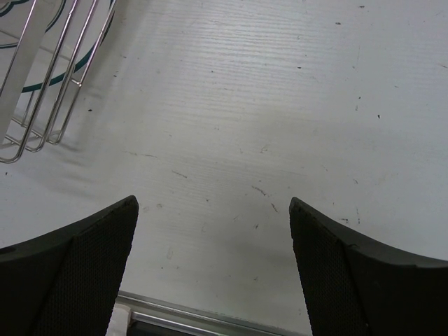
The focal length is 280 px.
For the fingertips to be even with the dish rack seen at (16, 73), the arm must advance seventy millimetres.
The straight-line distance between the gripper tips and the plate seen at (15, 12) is two hundred ninety-three millimetres.
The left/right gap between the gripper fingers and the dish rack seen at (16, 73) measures one hundred twenty-two millimetres left.
